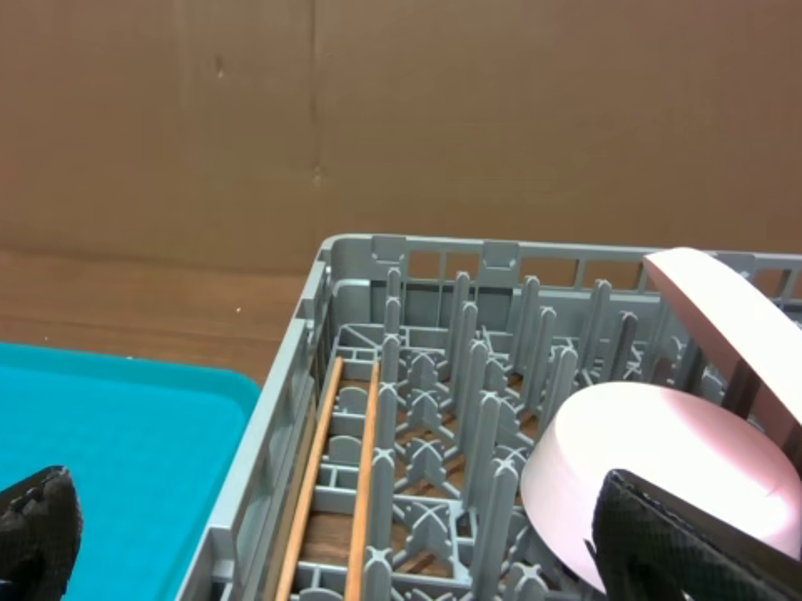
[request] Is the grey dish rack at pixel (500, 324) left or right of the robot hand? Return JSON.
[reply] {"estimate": "right"}
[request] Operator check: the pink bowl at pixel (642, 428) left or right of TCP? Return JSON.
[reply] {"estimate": "right"}
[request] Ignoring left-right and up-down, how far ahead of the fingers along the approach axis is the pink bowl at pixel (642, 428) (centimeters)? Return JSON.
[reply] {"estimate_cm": 13.3}
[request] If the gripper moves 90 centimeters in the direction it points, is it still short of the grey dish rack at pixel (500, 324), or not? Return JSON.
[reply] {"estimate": false}
